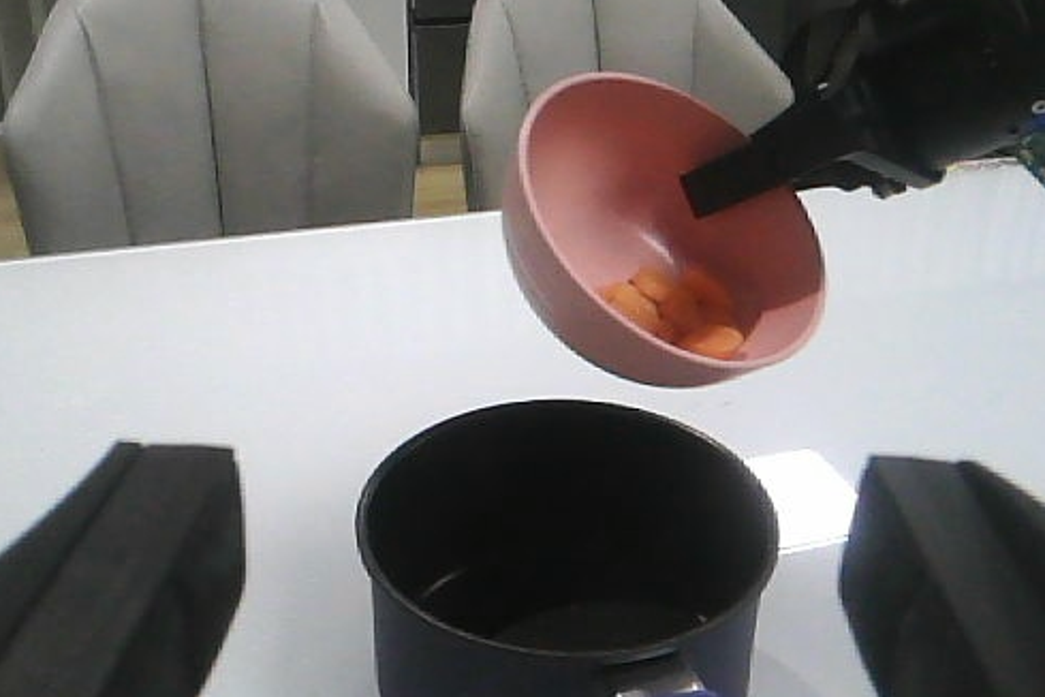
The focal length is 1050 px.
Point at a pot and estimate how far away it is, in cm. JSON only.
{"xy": [571, 554], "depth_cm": 51.9}
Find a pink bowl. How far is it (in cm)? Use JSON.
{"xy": [595, 206], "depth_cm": 43.0}
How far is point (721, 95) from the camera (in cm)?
145.3
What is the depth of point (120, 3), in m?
1.294
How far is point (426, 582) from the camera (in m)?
0.495
